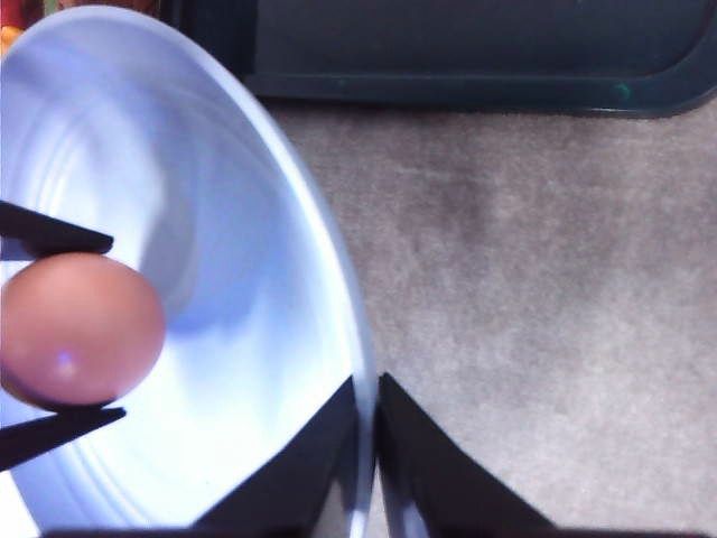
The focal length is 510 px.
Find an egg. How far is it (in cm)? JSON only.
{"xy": [78, 327], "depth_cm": 13.8}
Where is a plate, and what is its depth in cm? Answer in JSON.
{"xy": [281, 224], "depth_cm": 14.0}
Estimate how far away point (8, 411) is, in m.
0.187
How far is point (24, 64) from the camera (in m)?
0.154
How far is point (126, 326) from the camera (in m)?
0.146
